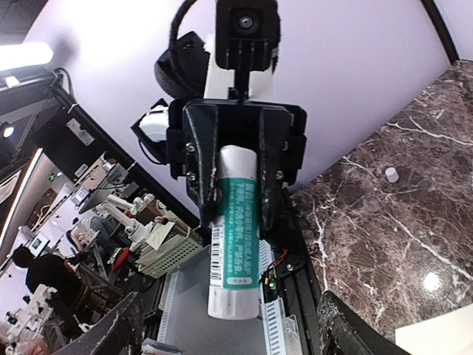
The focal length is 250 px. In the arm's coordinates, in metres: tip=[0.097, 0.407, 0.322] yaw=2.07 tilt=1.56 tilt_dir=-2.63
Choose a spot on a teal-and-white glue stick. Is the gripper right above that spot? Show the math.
Teal-and-white glue stick: at (233, 292)
Going straight down, the gripper lands at: (244, 315)
Offset right in the picture: about -0.001 m
Offset up in the picture: about 0.009 m
Picture right, in the arm's axes = (cos(yaw), sin(yaw)) = (cos(2.07), sin(2.07)) = (-0.479, 0.878)
Picture up, in the arm's axes = (-sin(yaw), cos(yaw)) = (-0.878, -0.479)
Move = offset right * picture right + offset up * picture up = -0.001 * (-0.479, 0.878) + 0.009 * (-0.878, -0.479) = (-0.007, -0.005) m
New position = tip + move = (0.097, 0.407) + (-0.007, -0.005) = (0.090, 0.402) m
Length of the move = sqrt((-0.007)^2 + (-0.005)^2) = 0.009 m
Lined up (within 0.02 m)? 0.009 < 0.02, so yes
